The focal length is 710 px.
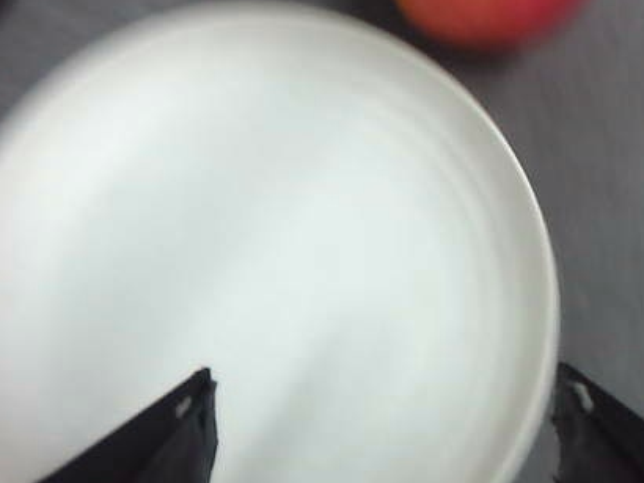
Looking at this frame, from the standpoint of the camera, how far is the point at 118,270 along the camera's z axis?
27.5 centimetres

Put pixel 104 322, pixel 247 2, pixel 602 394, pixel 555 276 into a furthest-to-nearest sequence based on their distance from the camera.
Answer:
1. pixel 247 2
2. pixel 104 322
3. pixel 555 276
4. pixel 602 394

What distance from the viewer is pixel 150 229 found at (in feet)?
0.91

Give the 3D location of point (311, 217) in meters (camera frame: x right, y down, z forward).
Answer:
(-0.004, -0.009, 0.274)

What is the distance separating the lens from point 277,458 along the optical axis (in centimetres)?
25.2

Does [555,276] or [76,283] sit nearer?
[555,276]

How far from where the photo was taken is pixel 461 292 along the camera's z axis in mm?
260

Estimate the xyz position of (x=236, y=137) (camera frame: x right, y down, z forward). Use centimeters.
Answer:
(-3.3, -4.1, 28.3)

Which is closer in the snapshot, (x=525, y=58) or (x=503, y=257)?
(x=503, y=257)

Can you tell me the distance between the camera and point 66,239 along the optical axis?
275 millimetres

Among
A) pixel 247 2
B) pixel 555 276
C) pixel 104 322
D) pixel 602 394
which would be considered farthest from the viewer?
pixel 247 2

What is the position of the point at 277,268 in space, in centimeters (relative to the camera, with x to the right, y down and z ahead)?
(-1.7, 1.0, 27.0)

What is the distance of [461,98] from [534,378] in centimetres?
10.5

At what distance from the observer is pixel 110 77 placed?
0.893ft

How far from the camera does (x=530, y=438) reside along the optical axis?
0.24 metres

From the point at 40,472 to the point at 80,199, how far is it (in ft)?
0.32

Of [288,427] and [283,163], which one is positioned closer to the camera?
[288,427]

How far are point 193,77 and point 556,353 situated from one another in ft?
0.56

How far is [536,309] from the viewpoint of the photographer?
247mm

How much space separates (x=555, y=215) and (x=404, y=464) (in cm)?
10.9

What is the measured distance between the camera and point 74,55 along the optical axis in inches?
11.93

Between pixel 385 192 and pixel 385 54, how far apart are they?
0.05 metres

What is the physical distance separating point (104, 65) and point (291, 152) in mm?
75
